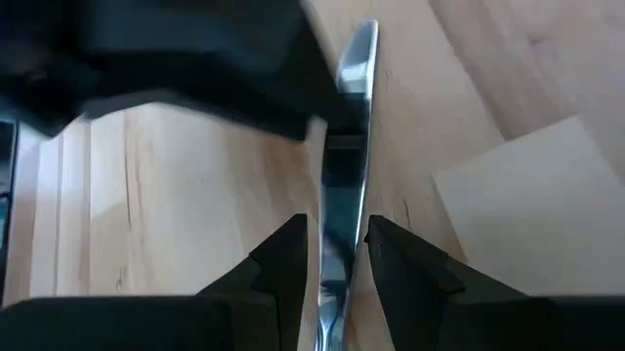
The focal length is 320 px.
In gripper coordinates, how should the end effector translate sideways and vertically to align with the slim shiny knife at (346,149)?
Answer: right by 0.1 in / up by 0.9 in
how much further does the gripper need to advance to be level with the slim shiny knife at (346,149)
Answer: 0.9 in
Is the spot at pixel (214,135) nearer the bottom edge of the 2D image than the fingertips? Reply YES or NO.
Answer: NO
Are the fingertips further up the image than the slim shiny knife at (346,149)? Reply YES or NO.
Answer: NO
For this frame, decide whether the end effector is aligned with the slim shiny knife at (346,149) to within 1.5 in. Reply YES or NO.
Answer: YES
